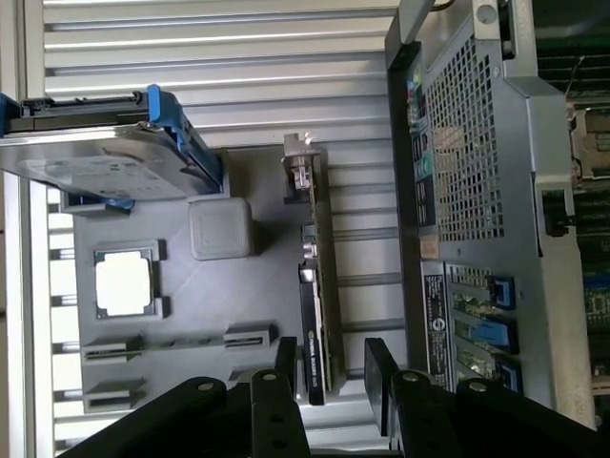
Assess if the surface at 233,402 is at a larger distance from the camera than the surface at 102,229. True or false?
False.
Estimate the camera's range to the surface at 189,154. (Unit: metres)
About 0.208 meters.
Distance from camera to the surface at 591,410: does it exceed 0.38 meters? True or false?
False.
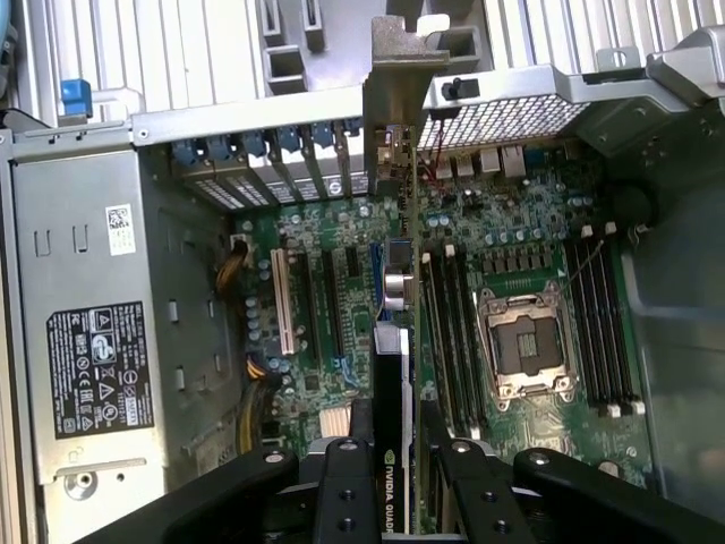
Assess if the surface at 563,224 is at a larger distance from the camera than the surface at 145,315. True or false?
True.
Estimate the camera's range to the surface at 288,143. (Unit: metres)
About 0.262 meters.
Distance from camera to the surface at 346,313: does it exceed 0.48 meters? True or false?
False.
